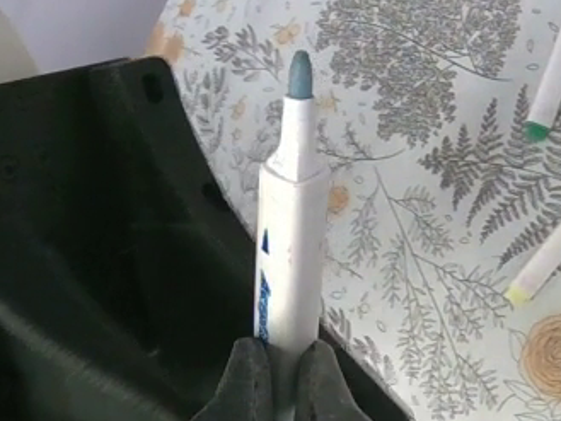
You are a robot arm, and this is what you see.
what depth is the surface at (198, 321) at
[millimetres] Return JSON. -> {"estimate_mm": 186}
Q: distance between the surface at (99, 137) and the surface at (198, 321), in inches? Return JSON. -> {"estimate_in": 2.1}
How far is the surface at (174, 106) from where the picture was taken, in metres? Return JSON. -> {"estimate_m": 0.198}
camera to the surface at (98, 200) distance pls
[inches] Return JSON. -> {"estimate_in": 7.3}
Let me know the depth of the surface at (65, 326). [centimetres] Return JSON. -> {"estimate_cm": 14.7}
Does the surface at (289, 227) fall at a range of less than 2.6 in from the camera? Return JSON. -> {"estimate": false}
